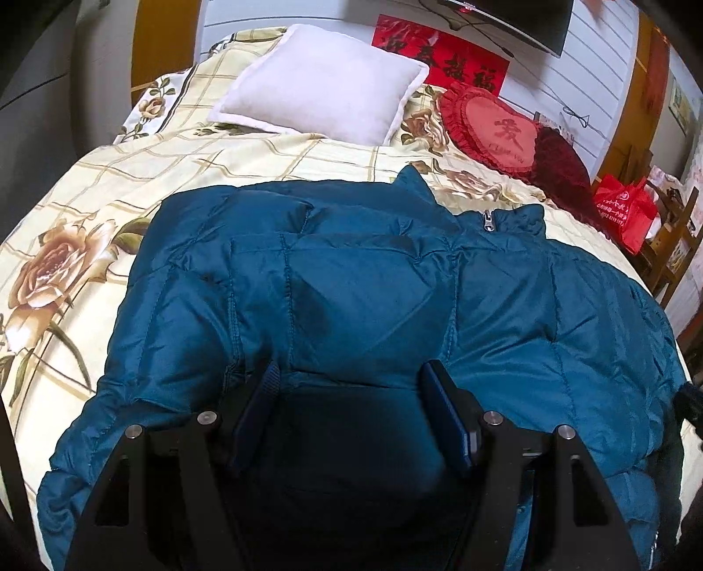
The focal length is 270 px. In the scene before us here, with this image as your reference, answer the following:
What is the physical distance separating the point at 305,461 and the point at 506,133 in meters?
1.011

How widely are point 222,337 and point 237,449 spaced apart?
5.2cm

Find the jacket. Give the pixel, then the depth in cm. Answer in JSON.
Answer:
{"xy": [374, 299], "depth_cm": 11.7}

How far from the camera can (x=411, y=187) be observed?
260mm

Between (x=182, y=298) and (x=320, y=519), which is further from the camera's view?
(x=182, y=298)

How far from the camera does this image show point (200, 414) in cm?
7.1

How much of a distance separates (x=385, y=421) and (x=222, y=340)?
75 millimetres

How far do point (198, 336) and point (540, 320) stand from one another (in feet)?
0.556

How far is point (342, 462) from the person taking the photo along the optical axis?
0.087 metres

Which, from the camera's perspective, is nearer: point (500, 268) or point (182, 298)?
point (182, 298)

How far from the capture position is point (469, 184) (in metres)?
0.419

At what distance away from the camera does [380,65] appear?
461 millimetres

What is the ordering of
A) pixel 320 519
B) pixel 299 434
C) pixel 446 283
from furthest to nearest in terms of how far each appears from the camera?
pixel 446 283
pixel 299 434
pixel 320 519

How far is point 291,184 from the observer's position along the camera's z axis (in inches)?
8.69

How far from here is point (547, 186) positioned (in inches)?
27.58

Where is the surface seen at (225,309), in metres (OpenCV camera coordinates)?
(-0.055, 0.006, 0.109)

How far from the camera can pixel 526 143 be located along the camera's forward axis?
0.690 metres

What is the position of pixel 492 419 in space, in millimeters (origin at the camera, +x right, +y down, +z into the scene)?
(45, 40, 71)
